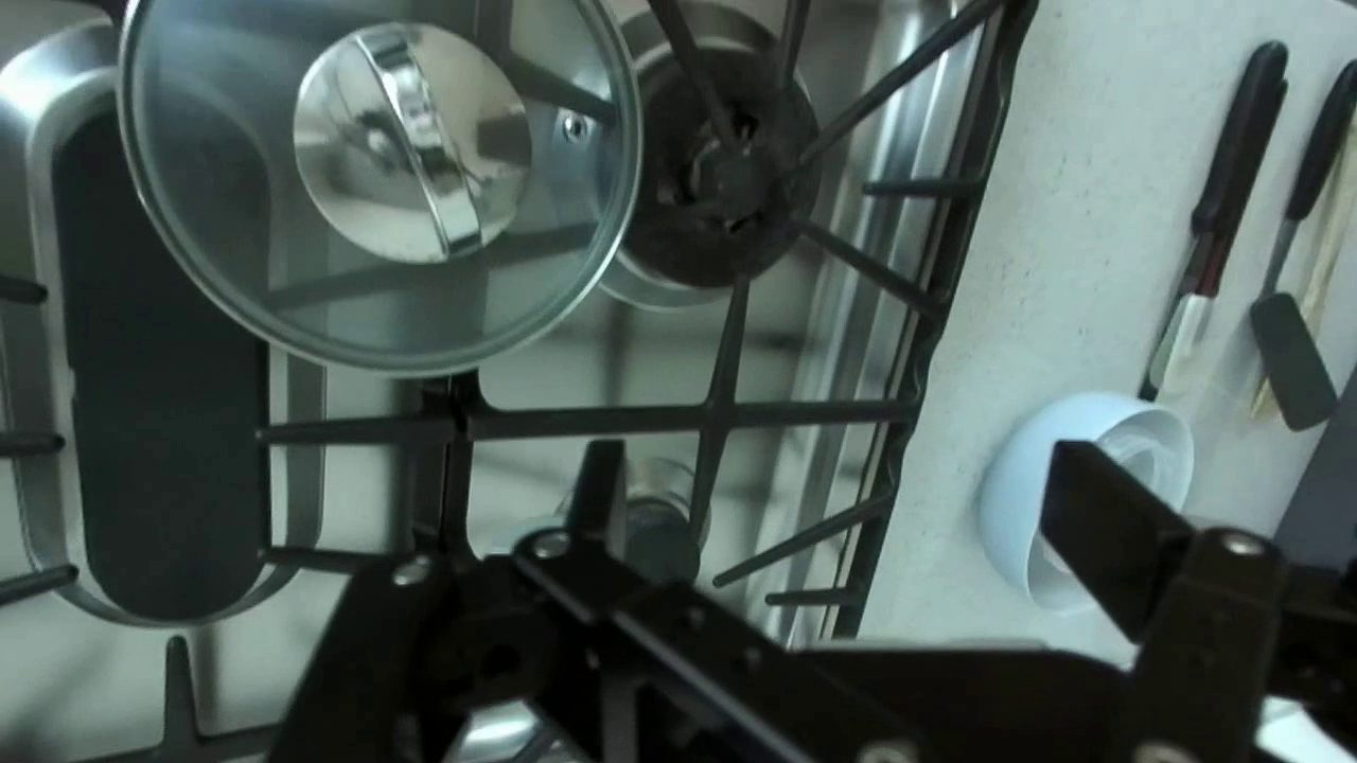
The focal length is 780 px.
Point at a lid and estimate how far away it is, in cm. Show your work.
Position in the image: (436, 114)
Edge pixels: (139, 188), (636, 188)
Span in pixels = 636 − 139 = 497 px
Physical span ≈ 16.8 cm
Depth = focal length × physical span / span in pixels = 780 × 16.8 / 497 = 26.4 cm
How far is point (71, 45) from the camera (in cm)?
28.1
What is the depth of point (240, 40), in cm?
25.1
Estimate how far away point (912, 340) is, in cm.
47.3
